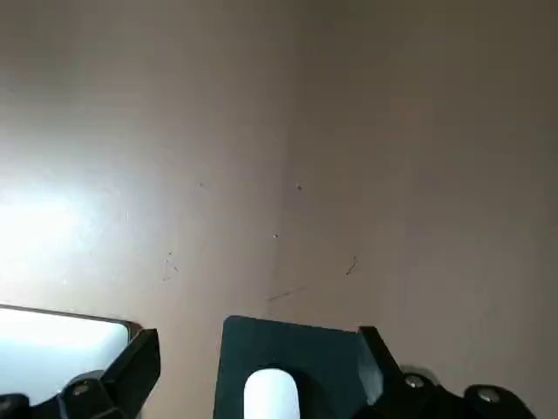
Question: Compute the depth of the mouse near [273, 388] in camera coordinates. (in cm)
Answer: Roughly 33.9 centimetres.

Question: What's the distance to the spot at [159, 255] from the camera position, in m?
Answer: Looks like 0.362 metres.

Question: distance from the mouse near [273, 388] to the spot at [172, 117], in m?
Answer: About 0.297 metres.

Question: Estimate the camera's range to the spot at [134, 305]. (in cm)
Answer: The camera is 36.7 centimetres from the spot at [134, 305].

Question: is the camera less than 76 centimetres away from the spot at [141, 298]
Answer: yes

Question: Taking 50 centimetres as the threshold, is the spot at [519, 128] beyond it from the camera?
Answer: no

